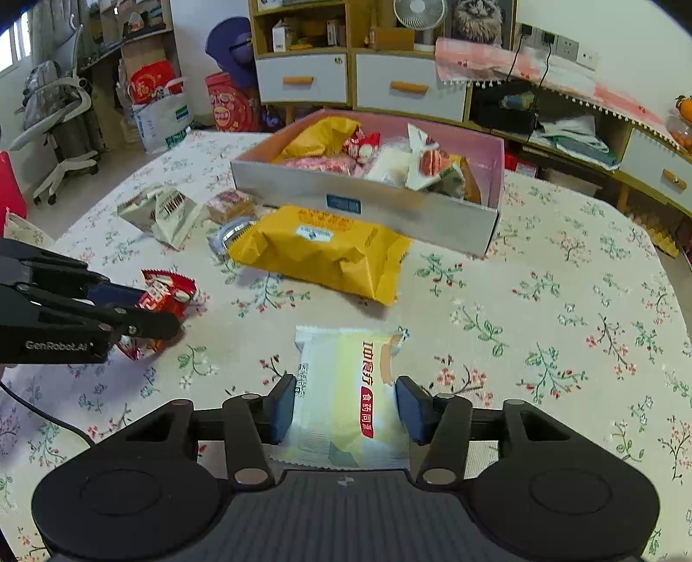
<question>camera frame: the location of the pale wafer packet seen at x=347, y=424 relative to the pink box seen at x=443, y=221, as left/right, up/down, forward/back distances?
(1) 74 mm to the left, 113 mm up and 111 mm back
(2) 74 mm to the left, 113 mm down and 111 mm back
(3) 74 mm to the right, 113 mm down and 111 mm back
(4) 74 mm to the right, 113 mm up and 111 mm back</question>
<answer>2</answer>
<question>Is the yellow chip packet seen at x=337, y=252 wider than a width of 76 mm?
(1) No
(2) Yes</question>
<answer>1</answer>
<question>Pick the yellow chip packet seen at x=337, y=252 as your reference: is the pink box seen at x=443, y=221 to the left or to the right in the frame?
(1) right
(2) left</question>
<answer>1</answer>
